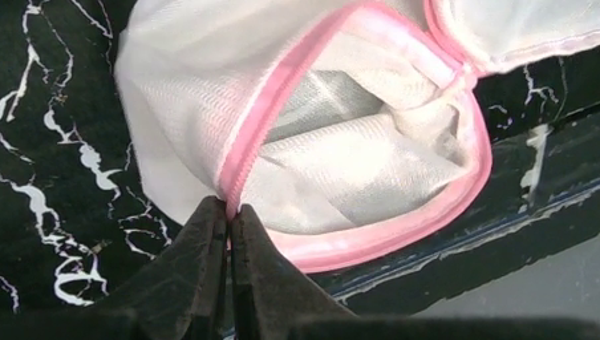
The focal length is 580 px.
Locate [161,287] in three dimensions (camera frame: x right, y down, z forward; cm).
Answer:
(-2.1, 1.8, 8.6)

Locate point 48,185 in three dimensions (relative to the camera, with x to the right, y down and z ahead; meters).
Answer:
(-0.119, 0.007, 0.261)

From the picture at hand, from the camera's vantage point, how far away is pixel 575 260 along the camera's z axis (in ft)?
1.519

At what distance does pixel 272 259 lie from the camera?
10.0 cm

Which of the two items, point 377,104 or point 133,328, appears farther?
point 377,104

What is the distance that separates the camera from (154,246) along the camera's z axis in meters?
0.306

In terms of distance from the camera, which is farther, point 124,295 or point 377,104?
point 377,104

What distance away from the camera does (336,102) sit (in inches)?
10.04

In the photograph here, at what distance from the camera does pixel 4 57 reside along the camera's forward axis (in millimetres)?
219

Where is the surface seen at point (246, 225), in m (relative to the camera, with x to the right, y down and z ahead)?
(-0.011, 0.011, 0.119)

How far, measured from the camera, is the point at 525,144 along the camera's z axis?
0.365 meters

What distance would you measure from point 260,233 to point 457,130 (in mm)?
174

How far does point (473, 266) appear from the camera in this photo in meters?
0.418

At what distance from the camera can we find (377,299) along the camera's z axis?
400 millimetres

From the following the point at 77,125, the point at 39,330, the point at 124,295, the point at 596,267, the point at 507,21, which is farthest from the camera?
the point at 596,267

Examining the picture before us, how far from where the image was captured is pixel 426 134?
0.873ft

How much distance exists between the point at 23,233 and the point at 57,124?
65 millimetres

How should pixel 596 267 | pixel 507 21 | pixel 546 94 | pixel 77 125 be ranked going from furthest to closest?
1. pixel 596 267
2. pixel 546 94
3. pixel 507 21
4. pixel 77 125

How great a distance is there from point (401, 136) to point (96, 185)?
5.73 inches

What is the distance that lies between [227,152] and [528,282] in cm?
38.6

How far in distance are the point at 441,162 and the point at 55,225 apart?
18.6cm

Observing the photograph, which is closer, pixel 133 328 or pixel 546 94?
pixel 133 328

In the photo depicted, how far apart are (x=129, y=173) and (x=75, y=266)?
64mm
